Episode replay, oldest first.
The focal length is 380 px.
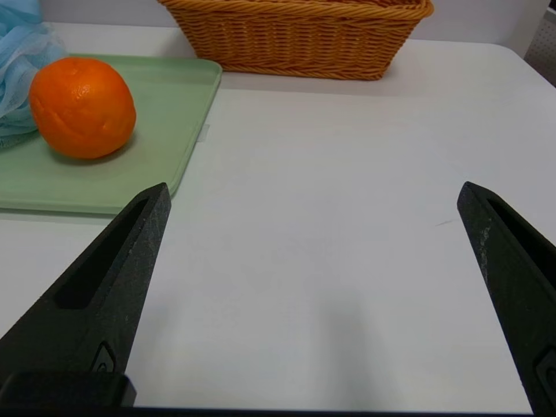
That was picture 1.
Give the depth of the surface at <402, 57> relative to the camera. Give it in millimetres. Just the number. 511
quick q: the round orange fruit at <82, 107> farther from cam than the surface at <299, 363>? yes
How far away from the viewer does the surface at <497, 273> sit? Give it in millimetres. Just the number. 96
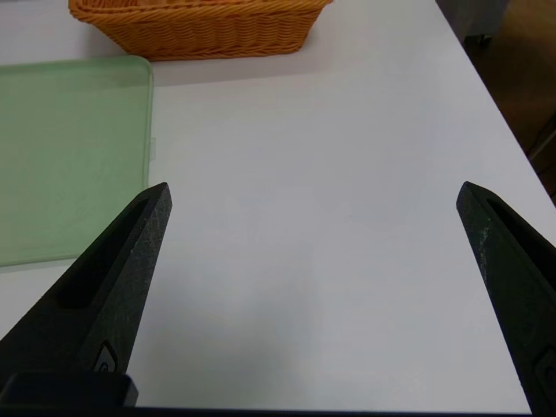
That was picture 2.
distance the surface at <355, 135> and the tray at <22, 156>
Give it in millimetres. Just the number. 359
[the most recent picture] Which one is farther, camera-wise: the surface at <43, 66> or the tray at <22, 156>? surface at <43, 66>
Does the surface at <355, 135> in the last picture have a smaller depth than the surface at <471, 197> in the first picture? no
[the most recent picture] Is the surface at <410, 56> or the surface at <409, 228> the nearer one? surface at <409, 228>
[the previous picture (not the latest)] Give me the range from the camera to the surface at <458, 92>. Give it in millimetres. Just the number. 434
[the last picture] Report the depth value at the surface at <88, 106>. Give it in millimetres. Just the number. 437
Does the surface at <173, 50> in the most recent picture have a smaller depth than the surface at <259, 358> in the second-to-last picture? no
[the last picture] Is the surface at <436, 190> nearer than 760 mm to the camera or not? yes
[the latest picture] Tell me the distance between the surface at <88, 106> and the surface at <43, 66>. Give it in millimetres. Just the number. 92
